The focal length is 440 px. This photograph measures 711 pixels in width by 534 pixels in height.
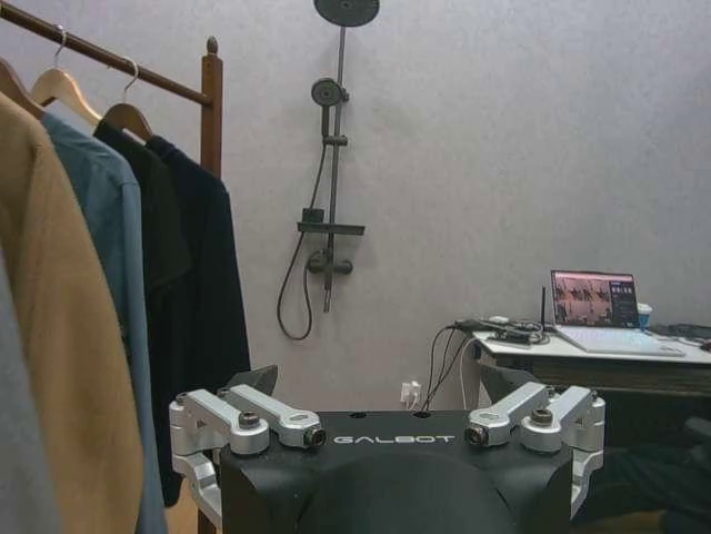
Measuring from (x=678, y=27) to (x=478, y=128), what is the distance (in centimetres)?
95.5

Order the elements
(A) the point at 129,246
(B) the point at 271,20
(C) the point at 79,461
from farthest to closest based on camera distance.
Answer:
(B) the point at 271,20, (A) the point at 129,246, (C) the point at 79,461

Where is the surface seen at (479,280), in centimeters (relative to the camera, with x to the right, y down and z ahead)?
(54.4, 3.6, 196.6)

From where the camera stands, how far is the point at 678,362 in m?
1.470

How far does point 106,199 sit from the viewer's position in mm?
604

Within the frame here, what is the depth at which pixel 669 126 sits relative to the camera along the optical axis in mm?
1912

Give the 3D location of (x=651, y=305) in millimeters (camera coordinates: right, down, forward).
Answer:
(1343, 149, 1989)

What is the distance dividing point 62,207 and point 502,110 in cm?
181.4

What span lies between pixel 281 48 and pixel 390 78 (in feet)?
1.579

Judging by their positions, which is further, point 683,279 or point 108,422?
point 683,279

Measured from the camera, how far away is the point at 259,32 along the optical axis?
1846 mm

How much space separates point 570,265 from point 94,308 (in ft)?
6.317

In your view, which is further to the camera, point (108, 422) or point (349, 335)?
point (349, 335)

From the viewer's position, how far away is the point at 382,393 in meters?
2.007

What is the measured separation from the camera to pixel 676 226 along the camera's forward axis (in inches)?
77.00

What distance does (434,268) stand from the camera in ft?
6.419

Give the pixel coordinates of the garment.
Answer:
(184,288)

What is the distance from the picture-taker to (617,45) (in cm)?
187.5
